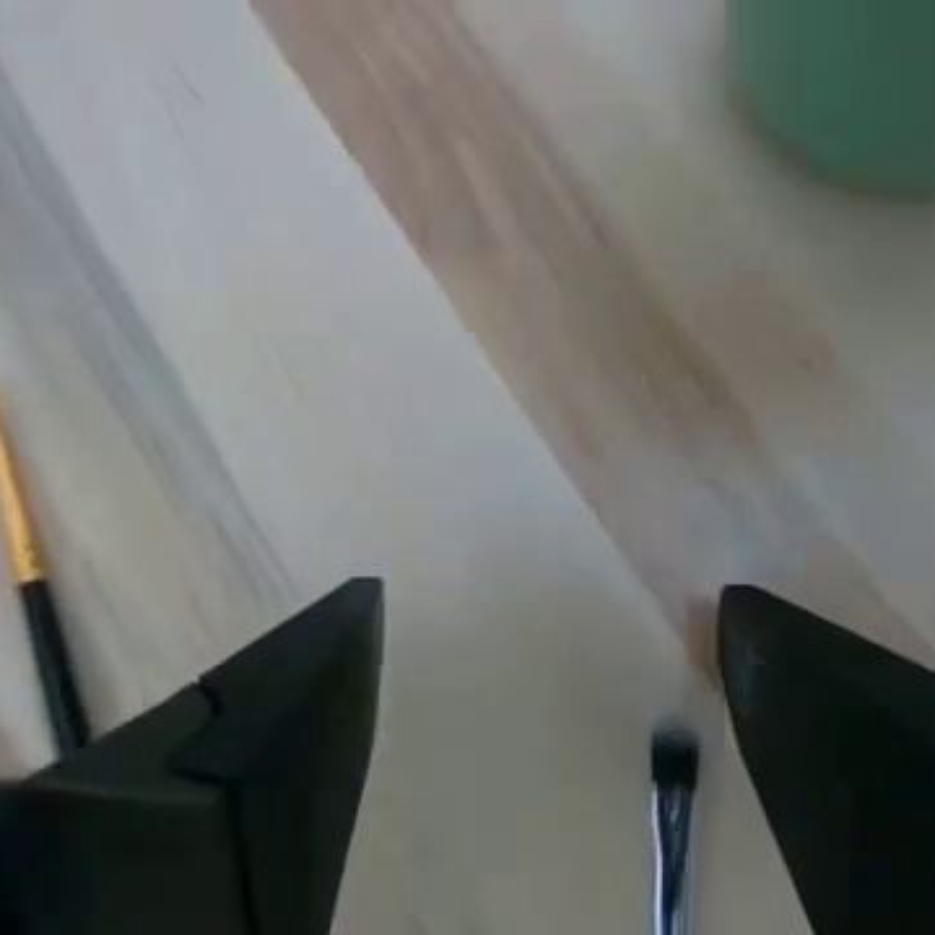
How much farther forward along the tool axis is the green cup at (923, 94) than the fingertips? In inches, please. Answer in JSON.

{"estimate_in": 0.7}

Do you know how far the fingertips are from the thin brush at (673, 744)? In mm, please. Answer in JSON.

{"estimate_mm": 27}

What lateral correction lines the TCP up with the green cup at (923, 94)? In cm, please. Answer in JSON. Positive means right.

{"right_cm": 4.5}

